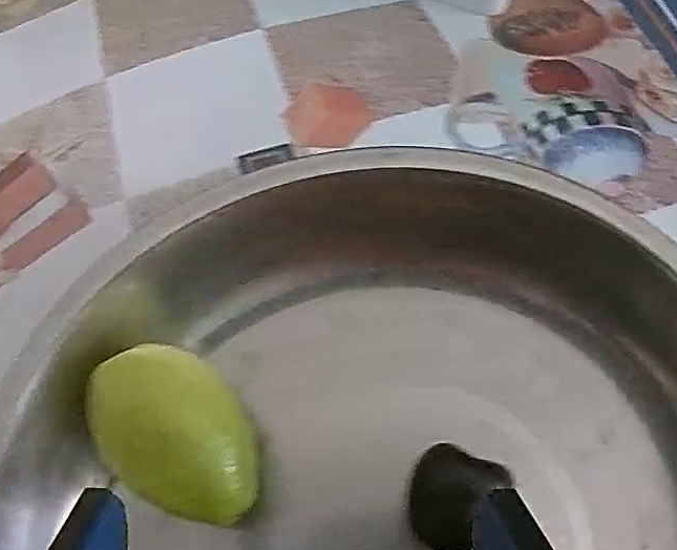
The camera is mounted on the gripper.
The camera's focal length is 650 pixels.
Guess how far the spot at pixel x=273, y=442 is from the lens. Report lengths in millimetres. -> 178 mm
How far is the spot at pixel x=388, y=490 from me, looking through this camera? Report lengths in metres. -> 0.170 m
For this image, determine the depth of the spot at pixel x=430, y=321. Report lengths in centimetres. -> 18.7 cm
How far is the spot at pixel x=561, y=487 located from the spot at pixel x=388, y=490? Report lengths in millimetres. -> 49 mm
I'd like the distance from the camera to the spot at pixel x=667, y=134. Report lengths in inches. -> 8.4 in
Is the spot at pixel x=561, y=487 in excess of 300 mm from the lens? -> no
